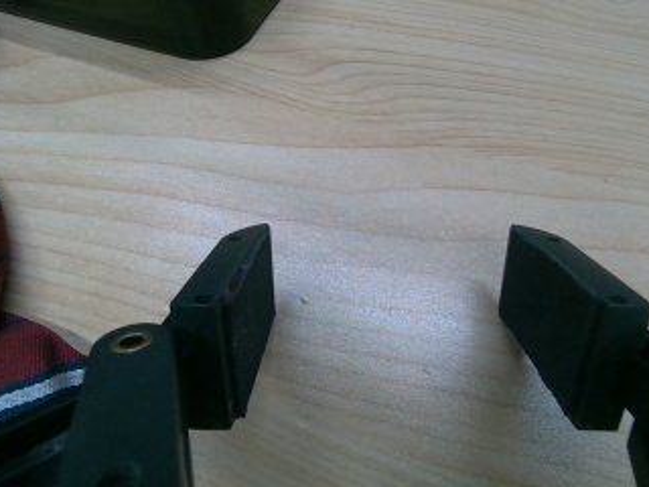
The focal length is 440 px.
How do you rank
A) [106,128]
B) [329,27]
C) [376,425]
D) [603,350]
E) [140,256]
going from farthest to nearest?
[329,27], [106,128], [140,256], [376,425], [603,350]

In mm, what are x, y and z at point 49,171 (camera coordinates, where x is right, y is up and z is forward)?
(-80, 21, 134)

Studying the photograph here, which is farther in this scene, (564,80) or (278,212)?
(564,80)

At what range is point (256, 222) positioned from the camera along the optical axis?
12.2cm

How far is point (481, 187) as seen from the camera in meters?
0.123

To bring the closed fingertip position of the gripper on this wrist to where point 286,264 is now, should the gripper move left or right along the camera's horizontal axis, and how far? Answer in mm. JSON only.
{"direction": "left", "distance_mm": 25}

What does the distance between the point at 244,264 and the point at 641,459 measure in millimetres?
67

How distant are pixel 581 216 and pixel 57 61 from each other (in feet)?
0.581

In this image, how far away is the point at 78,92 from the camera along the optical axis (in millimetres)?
150

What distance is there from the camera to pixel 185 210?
125 mm

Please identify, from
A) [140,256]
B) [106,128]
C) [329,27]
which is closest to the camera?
[140,256]

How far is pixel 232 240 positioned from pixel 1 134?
10.3 centimetres

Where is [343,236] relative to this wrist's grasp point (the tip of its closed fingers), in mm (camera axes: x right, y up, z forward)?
(-11, 8, 7)

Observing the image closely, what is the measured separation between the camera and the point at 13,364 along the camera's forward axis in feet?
0.317

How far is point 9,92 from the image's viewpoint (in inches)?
5.95

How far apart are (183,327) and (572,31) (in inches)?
6.64

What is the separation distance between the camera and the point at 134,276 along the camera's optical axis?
0.115m

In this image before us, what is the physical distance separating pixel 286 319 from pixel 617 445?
3.06 inches

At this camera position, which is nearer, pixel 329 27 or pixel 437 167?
pixel 437 167

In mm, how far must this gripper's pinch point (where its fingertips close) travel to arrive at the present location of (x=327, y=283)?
15

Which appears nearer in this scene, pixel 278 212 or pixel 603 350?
pixel 603 350

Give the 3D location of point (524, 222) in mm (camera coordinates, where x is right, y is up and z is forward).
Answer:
(55, 6, 117)

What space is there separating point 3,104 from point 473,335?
0.529ft

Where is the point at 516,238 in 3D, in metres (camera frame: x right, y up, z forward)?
(0.038, 0.001, 0.086)

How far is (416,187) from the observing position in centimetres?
12.4

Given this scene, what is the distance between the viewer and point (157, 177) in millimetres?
131

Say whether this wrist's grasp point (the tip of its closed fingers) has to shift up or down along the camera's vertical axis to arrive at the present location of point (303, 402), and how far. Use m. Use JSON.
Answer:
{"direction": "down", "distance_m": 0.029}
